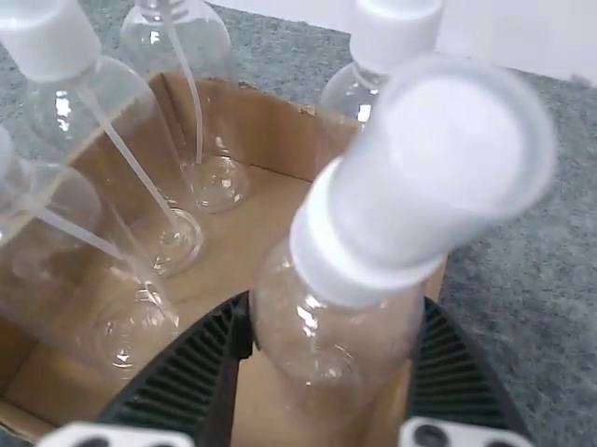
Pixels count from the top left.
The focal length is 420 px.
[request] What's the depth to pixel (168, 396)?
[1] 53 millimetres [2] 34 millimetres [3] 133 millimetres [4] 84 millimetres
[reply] 4
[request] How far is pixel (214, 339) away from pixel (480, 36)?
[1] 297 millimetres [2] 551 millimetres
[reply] 1
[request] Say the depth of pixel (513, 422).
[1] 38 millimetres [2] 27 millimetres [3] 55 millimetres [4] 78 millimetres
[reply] 4
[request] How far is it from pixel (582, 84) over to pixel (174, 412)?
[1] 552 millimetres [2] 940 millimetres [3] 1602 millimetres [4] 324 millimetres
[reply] 4
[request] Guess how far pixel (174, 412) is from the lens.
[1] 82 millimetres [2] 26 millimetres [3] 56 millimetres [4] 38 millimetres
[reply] 1
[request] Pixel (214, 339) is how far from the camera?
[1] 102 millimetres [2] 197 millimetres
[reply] 1
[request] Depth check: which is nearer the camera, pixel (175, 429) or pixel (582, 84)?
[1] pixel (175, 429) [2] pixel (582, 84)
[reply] 1
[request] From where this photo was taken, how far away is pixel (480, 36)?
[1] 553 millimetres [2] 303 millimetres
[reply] 2
